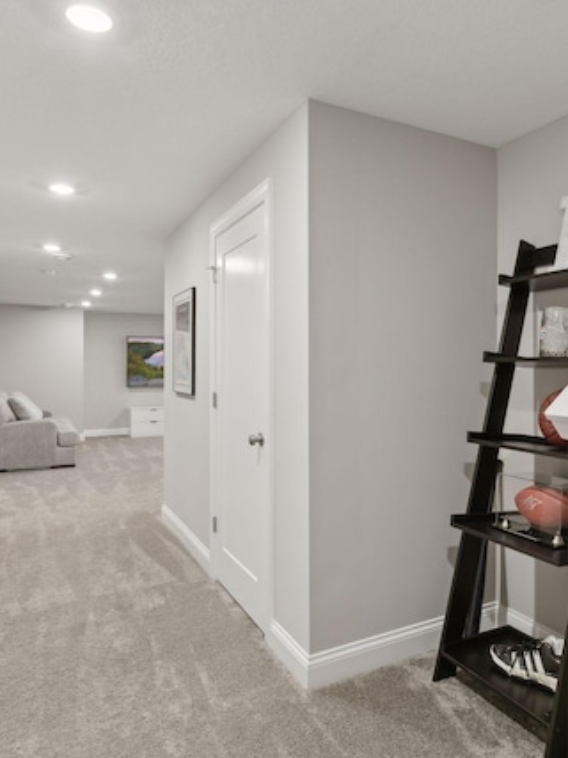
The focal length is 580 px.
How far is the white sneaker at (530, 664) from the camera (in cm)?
209.9
